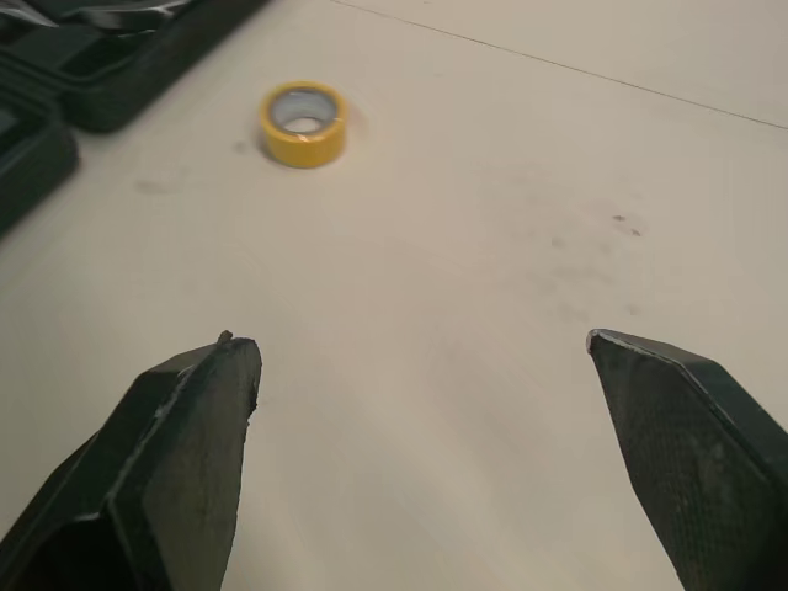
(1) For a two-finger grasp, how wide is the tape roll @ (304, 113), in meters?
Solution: 0.042 m
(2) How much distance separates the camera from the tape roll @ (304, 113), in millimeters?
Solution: 264 mm
